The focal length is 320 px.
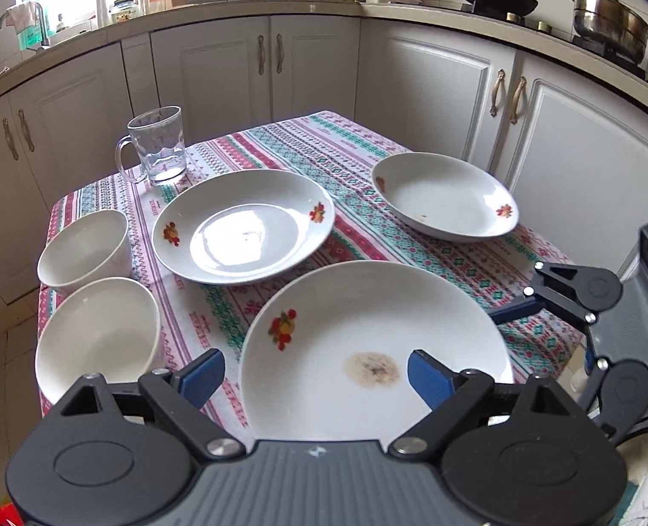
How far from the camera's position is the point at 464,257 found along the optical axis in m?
0.314

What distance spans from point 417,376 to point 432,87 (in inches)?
39.91

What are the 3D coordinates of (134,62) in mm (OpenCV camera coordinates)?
(-540, -591, 662)

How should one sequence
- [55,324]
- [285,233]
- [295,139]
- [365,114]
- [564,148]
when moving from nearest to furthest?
[55,324] < [285,233] < [295,139] < [564,148] < [365,114]

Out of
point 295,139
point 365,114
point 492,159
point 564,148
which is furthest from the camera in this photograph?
point 365,114

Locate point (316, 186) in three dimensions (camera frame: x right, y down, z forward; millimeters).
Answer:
(-8, -83, 338)

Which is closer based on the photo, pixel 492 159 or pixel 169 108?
pixel 169 108

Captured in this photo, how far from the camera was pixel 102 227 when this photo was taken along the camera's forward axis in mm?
281

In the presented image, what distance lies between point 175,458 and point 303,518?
28mm

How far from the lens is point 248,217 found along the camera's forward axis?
0.350m

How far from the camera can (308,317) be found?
0.797 feet

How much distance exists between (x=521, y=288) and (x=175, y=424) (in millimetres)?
325

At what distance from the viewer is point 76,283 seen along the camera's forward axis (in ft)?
0.678

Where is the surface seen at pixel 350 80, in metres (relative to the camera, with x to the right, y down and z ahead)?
(0.107, -0.731, 1.123)

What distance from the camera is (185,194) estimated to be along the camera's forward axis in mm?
334

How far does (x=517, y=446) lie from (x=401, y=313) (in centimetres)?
20.7

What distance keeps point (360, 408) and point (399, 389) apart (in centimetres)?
3.3

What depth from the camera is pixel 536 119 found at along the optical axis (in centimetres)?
64.4

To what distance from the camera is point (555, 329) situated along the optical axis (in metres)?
0.243

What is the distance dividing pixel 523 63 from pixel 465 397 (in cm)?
90.9

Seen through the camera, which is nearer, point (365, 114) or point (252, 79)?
point (252, 79)

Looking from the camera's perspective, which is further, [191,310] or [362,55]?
[362,55]

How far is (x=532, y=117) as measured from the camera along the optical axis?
0.653m
